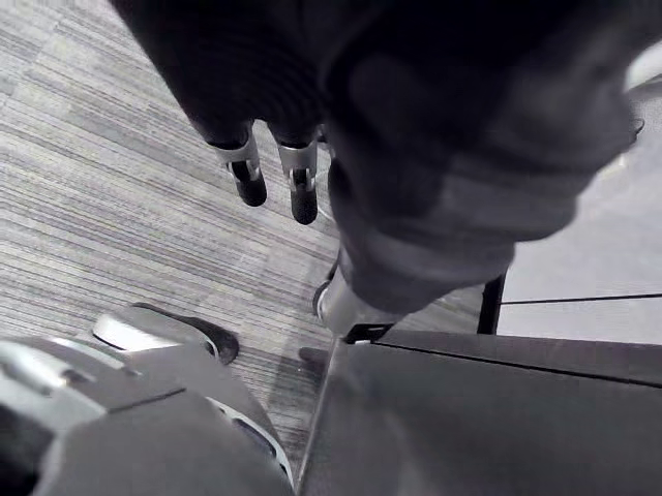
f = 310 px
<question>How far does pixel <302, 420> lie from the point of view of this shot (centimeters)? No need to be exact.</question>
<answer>Approximately 63cm.</answer>
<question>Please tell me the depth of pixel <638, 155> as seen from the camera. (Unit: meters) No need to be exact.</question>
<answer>Depth: 0.62m.</answer>
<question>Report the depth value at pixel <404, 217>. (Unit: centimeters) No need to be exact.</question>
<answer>Estimated at 7cm.</answer>
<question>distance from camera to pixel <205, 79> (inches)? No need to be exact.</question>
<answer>Around 3in.</answer>
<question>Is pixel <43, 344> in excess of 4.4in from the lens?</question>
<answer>yes</answer>
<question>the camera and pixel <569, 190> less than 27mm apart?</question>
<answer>no</answer>
